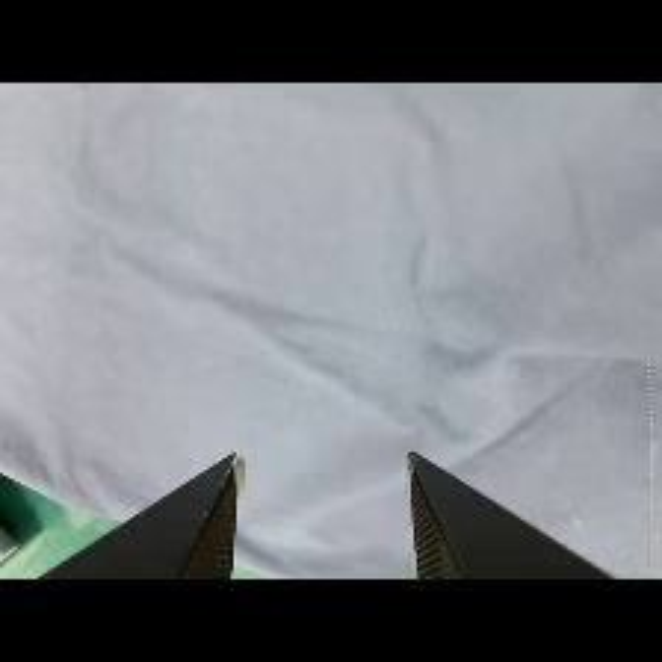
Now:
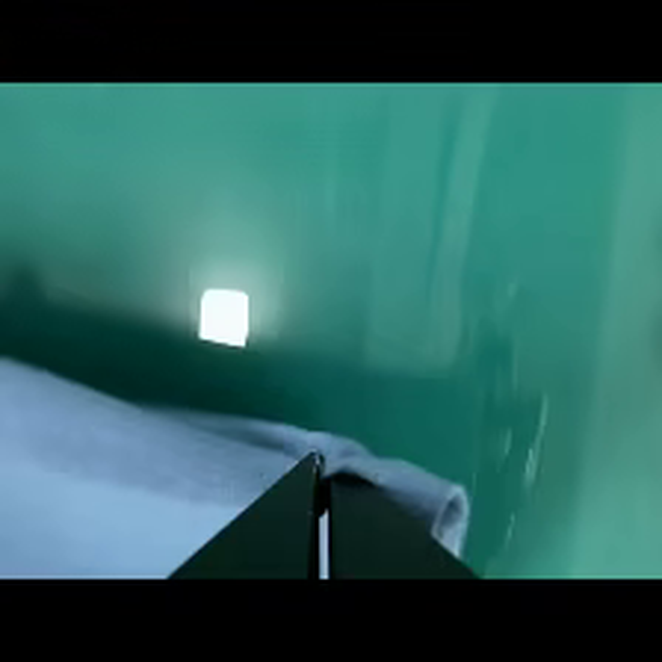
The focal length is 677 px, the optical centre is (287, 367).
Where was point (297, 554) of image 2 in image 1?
on the gripper
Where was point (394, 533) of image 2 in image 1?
on the gripper
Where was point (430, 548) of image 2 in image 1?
on the gripper
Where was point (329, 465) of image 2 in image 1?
on the gripper
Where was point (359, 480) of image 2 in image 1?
on the gripper
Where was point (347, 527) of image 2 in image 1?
on the gripper
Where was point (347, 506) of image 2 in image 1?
on the gripper
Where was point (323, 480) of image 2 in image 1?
on the gripper
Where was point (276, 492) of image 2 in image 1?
on the gripper
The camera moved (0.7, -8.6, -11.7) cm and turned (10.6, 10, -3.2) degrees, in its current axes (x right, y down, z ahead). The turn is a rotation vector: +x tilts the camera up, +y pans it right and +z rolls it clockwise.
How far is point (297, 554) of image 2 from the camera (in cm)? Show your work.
Same point in image 1: it moves with the camera, so can't triangulate
Depth by eye ≈ 11.8 cm
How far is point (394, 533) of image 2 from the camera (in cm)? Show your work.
Same point in image 1: it moves with the camera, so can't triangulate
Depth by eye ≈ 11.9 cm
